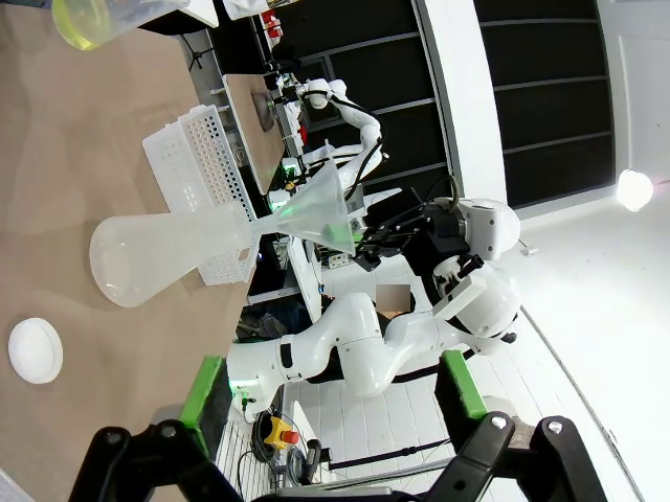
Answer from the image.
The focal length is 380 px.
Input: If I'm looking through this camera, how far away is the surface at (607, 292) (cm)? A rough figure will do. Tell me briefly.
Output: The depth of the surface at (607, 292) is 316 cm.
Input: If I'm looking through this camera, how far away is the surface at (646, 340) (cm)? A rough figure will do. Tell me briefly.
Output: The depth of the surface at (646, 340) is 250 cm.
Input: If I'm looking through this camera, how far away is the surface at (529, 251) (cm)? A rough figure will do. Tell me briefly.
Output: The depth of the surface at (529, 251) is 390 cm.
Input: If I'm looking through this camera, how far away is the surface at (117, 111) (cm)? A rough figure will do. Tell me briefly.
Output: The depth of the surface at (117, 111) is 44 cm.
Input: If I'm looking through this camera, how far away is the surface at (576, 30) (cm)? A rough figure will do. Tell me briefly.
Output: The depth of the surface at (576, 30) is 359 cm.
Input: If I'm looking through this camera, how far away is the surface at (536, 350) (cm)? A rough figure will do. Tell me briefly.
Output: The depth of the surface at (536, 350) is 295 cm.
